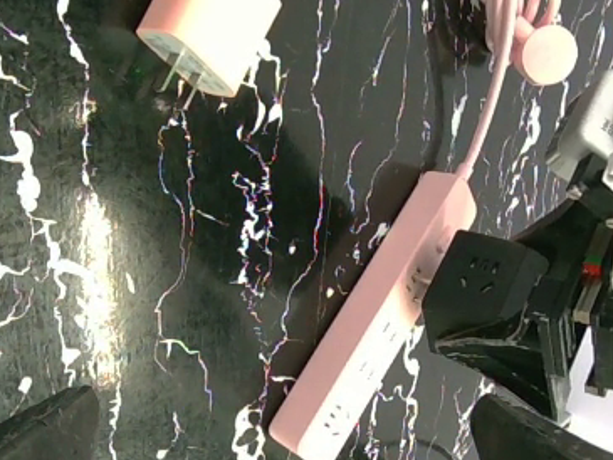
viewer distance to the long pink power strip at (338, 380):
37.9 centimetres
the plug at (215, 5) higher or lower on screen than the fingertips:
higher
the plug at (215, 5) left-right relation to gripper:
left
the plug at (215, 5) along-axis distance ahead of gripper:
15.8 centimetres
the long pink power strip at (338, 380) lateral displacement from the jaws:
2.6 centimetres to the right
